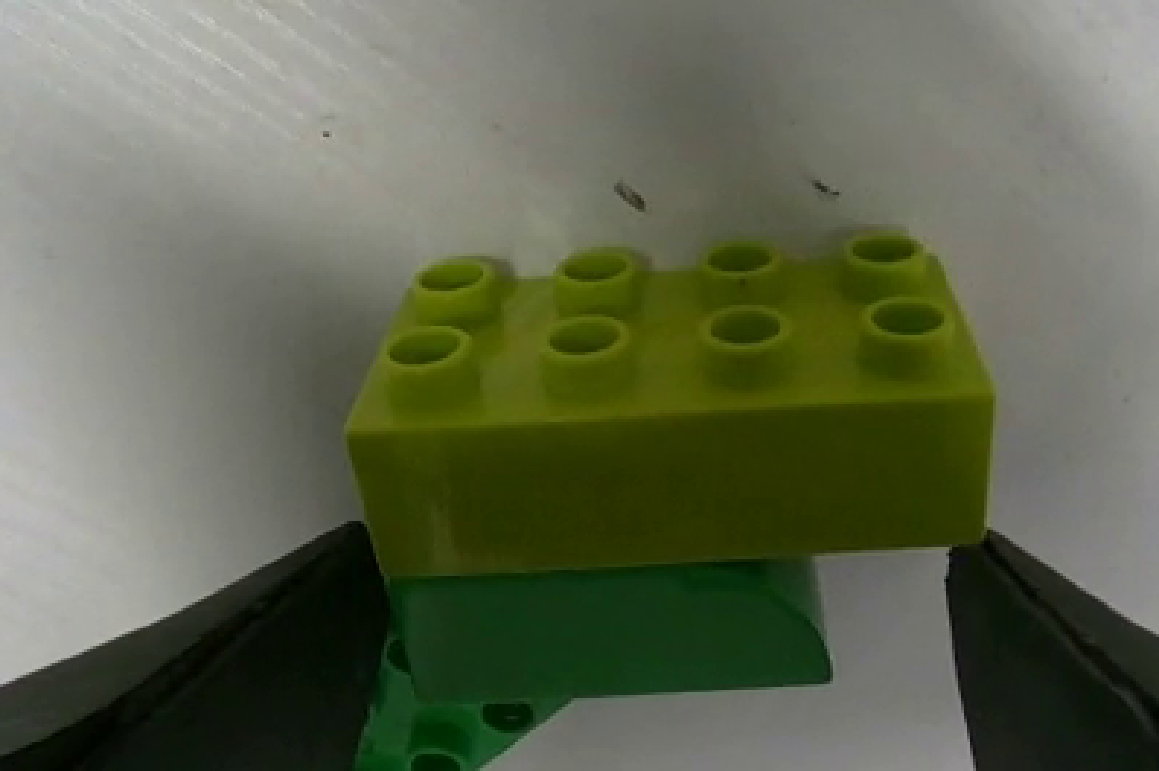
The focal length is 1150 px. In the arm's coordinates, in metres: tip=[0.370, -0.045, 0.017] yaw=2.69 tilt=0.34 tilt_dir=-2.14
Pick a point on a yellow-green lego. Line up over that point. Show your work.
Yellow-green lego: pixel (612, 411)
Where the gripper would land: (666, 548)
Error right in the image ≈ -0.005 m
Error up in the image ≈ 0.035 m
Image right, in the arm's axes = (cos(yaw), sin(yaw)) = (cos(2.69), sin(2.69)) = (-0.900, 0.436)
Image up, in the arm's axes = (-sin(yaw), cos(yaw)) = (-0.436, -0.900)
Move = error right × image right + error up × image up = -0.005 × (-0.900, 0.436) + 0.035 × (-0.436, -0.900) = (-0.011, -0.034) m
New position = tip + move = (0.370, -0.045) + (-0.011, -0.034) = (0.359, -0.079) m
Distance to move = √((-0.011)² + (-0.034)²) = 0.036 m
Lined up before moving (within 0.02 m)? 0.036 ≥ 0.02, so no
